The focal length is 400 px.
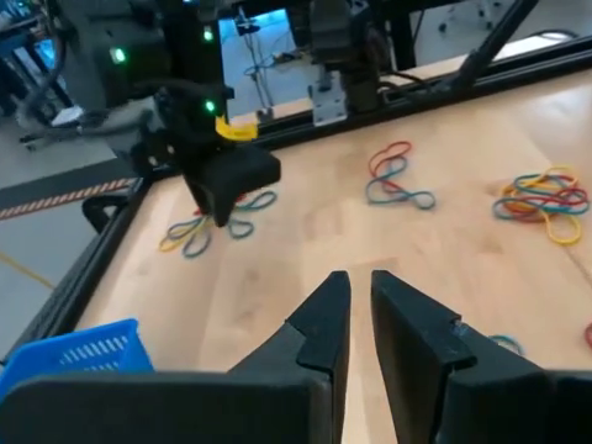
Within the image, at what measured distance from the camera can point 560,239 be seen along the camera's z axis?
331 mm

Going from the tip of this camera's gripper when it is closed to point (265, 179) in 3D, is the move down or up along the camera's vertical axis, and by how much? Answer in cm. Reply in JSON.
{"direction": "up", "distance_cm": 5.8}

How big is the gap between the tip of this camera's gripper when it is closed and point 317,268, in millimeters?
291

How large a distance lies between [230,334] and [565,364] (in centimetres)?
26.6

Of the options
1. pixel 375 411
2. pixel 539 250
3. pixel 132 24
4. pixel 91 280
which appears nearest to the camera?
pixel 375 411

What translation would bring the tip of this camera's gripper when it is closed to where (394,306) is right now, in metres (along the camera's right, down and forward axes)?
(0.003, -0.003, -0.027)

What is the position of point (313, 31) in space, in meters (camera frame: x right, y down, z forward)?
(0.024, -0.248, 0.521)

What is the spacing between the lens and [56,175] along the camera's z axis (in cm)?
322.4

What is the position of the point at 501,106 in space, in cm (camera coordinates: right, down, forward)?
(28.1, -15.8, 52.6)

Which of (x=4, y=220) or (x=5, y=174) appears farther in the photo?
(x=5, y=174)

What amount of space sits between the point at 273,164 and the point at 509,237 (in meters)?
0.225

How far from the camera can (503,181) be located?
410 mm

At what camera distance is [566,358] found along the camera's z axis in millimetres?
255

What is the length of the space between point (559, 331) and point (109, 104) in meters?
0.362

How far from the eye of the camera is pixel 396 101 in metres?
0.586

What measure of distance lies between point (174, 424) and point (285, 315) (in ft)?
1.095

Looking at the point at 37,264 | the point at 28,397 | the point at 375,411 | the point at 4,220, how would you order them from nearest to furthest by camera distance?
the point at 28,397
the point at 375,411
the point at 37,264
the point at 4,220

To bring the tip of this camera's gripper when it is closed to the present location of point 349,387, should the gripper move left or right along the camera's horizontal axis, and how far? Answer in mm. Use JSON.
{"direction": "right", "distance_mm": 22}

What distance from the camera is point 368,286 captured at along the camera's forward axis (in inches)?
14.14

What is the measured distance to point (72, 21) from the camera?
0.276 meters

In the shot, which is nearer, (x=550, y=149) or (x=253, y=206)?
(x=550, y=149)

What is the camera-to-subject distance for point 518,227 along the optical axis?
0.356 metres

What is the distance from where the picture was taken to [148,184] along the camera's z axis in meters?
0.648

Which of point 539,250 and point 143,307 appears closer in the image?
point 539,250

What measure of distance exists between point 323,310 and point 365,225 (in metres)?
0.353

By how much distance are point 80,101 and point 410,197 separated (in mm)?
321

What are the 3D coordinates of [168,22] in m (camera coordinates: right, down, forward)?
(-0.099, -0.156, 0.320)
